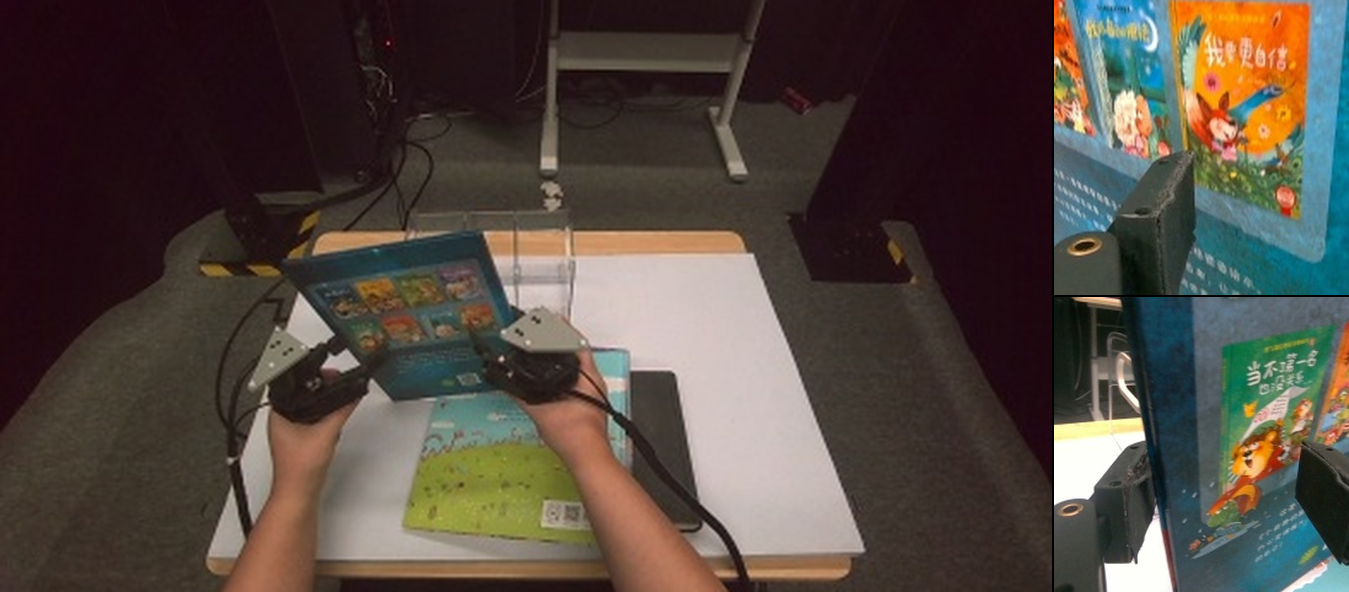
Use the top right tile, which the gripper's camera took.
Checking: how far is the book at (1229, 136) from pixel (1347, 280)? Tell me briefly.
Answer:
Close to 4 cm.
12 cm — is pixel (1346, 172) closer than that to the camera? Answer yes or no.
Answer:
Yes
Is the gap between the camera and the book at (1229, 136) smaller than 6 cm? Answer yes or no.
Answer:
No
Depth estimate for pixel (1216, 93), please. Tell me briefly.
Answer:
Its depth is about 10 cm.
